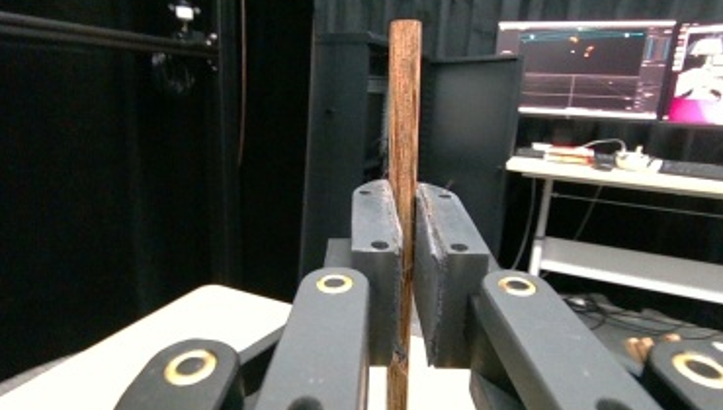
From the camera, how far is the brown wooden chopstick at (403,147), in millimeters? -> 97 millimeters.
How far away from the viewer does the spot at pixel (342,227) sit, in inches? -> 65.5 inches.
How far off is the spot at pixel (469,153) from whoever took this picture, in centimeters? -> 173.0 centimeters.
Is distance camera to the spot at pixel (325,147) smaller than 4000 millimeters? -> Yes.
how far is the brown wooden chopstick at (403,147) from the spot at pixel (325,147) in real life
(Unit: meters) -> 1.543 meters.
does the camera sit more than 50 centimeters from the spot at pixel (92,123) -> Yes.
